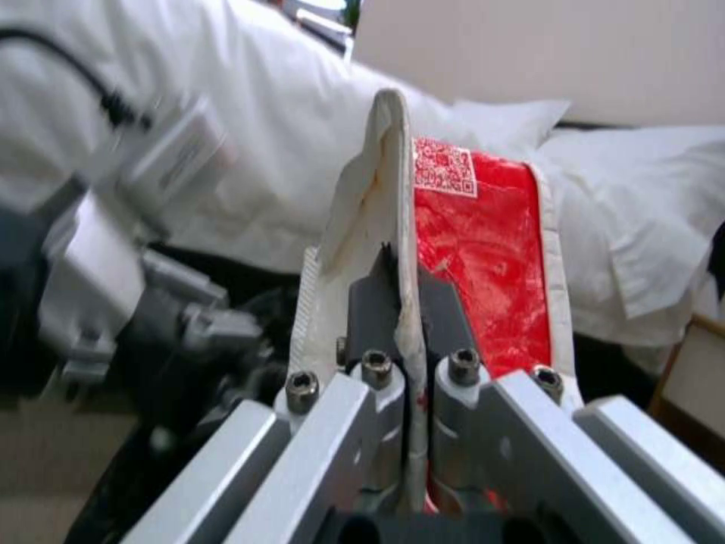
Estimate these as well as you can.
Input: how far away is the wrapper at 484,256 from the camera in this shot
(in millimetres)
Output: 151
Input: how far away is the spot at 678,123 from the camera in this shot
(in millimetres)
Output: 1233
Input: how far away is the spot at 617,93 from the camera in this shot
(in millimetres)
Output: 1399
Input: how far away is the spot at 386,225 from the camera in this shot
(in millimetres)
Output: 142
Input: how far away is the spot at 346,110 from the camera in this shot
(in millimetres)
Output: 496
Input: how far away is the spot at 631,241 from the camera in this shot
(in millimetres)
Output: 749
